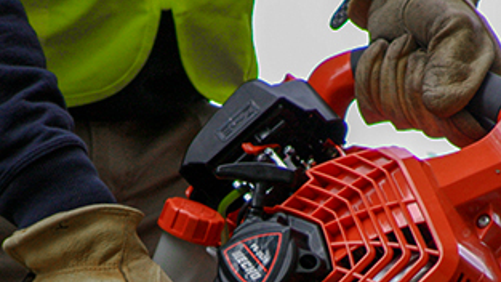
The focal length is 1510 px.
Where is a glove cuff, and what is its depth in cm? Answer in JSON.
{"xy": [77, 239], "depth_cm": 104.7}
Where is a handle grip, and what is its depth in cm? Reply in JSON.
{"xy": [343, 88], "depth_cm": 124.6}
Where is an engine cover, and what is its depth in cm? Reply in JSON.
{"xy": [268, 271], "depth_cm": 105.4}
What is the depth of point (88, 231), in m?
1.046
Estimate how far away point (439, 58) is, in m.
1.188
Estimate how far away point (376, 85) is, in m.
1.235
